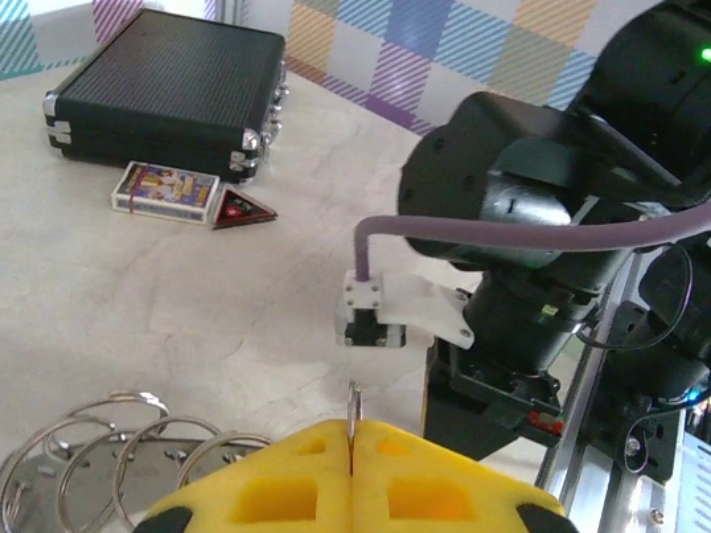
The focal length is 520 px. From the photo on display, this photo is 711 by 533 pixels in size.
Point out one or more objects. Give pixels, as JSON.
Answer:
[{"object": "keyring", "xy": [103, 471]}]

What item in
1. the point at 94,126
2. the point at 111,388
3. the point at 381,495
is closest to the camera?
the point at 381,495

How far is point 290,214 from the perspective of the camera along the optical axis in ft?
1.77

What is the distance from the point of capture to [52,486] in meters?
0.28

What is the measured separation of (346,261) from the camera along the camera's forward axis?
505 mm

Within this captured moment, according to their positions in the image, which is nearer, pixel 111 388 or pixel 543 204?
pixel 543 204

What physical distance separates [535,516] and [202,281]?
411 mm

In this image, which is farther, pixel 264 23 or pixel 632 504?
pixel 264 23

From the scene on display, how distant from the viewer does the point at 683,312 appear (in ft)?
1.25

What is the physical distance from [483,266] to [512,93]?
0.58m

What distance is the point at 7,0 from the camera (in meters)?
0.59

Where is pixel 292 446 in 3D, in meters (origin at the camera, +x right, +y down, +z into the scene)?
(-0.010, 0.028, 0.081)

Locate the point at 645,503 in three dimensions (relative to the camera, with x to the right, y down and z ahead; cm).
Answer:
(21.3, 17.4, 38.5)

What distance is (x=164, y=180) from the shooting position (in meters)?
0.50

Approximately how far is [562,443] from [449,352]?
19.4cm

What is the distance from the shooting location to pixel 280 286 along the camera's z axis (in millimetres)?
461

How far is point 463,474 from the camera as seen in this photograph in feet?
0.24

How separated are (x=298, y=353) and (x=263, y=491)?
0.34 m
